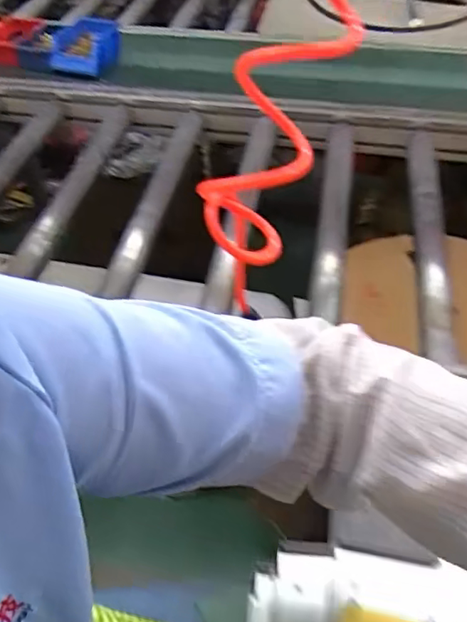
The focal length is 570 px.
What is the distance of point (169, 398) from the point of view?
259 mm

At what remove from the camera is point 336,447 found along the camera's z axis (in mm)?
289

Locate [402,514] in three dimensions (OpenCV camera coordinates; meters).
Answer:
(0.083, 0.100, 0.280)

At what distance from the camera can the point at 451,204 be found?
155.5 cm

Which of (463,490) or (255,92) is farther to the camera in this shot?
(255,92)

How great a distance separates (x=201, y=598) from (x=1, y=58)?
1148mm

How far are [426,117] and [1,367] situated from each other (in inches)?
42.45

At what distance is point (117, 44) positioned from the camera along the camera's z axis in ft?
4.121

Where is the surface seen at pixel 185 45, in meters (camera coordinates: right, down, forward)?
(-0.115, -0.629, 1.367)

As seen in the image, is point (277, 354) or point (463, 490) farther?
point (277, 354)

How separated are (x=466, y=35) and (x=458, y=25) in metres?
0.033

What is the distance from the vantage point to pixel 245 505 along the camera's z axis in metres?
1.280

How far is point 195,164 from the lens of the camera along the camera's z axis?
5.507 feet

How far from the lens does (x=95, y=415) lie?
245 millimetres

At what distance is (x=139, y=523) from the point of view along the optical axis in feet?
4.286

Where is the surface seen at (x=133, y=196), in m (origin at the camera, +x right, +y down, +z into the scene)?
(-0.288, -0.330, 1.640)

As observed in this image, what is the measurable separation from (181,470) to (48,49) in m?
1.193

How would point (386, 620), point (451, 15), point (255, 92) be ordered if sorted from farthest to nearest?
point (451, 15), point (255, 92), point (386, 620)

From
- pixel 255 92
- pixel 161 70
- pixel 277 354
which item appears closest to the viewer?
pixel 277 354

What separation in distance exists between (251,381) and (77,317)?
8.7cm

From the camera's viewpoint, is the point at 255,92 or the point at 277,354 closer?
the point at 277,354

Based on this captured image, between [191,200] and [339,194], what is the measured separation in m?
0.707

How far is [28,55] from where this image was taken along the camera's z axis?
1.218m
